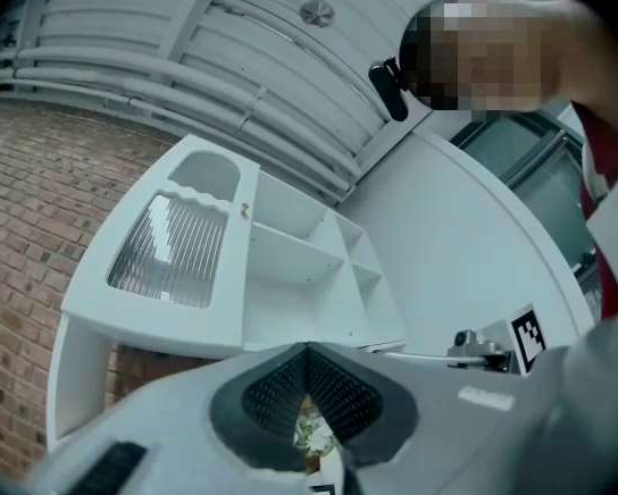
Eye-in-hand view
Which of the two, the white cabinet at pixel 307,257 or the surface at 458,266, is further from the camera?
The surface at 458,266.
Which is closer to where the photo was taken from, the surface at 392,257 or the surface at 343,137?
The surface at 392,257.
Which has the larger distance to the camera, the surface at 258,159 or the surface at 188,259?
The surface at 258,159.
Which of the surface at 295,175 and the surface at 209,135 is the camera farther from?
The surface at 295,175.
